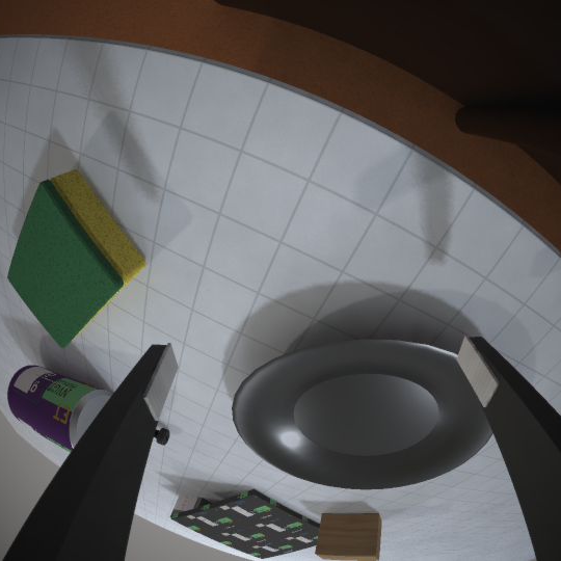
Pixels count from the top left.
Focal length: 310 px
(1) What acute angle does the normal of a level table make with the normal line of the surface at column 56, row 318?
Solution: 0°.
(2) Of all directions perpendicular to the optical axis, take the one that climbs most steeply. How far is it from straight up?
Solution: 57°.
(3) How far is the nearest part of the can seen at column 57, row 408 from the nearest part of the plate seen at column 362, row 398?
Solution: 12.6 centimeters.
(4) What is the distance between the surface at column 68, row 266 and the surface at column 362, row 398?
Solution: 16.8 centimeters.
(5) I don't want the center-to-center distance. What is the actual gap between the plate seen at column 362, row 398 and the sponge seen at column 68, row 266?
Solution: 7.3 centimeters.
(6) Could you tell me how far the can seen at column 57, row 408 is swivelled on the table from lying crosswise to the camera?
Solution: 7°.
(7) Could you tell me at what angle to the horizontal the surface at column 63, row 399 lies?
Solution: 84°.
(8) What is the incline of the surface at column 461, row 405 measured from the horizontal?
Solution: 21°.
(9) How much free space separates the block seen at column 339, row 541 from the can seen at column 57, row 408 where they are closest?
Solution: 22.9 centimeters.
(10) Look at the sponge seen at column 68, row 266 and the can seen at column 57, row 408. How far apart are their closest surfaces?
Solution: 5.2 centimeters.
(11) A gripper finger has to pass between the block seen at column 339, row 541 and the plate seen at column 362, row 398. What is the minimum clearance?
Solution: 11.8 centimeters.
